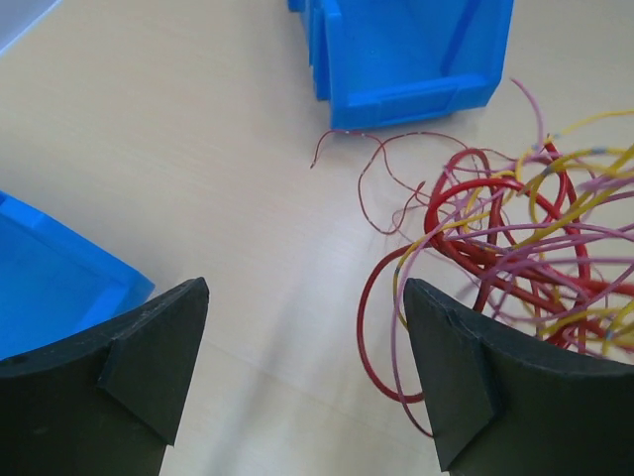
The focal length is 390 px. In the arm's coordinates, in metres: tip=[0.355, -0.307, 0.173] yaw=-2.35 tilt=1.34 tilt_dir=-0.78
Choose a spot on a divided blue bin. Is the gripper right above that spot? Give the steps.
Divided blue bin: at (62, 287)
Going straight down, the gripper lands at: (311, 357)
Error right in the picture: about -0.198 m
Error up in the picture: about 0.053 m
Picture right, in the arm's axes = (cos(yaw), sin(yaw)) = (cos(-2.35), sin(-2.35)) = (-0.703, -0.711)
Picture up, in the arm's axes = (-sin(yaw), cos(yaw)) = (0.711, -0.703)
Move = error right * picture right + error up * picture up = -0.198 * (-0.703, -0.711) + 0.053 * (0.711, -0.703) = (0.177, 0.104) m
Target = tip + move = (0.355, -0.307) + (0.177, 0.104) = (0.532, -0.203) m
Length of the move = sqrt(0.177^2 + 0.104^2) = 0.205 m
Lined up (within 0.02 m)? 0.205 >= 0.02, so no
